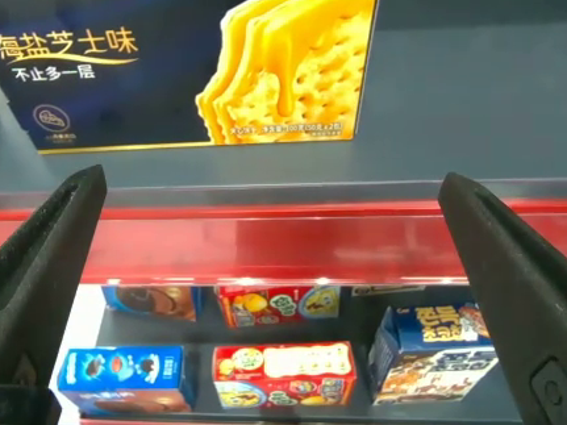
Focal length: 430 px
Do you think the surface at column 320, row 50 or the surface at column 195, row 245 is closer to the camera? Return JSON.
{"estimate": "surface at column 320, row 50"}
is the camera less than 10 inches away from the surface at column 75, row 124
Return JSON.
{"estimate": true}
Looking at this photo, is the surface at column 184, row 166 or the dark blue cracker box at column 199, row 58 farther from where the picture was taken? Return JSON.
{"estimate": "surface at column 184, row 166"}
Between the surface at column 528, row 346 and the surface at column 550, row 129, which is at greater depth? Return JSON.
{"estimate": "surface at column 550, row 129"}
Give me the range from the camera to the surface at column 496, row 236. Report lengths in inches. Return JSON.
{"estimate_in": 4.1}
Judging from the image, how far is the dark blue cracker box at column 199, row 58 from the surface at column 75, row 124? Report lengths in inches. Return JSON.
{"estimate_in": 3.0}
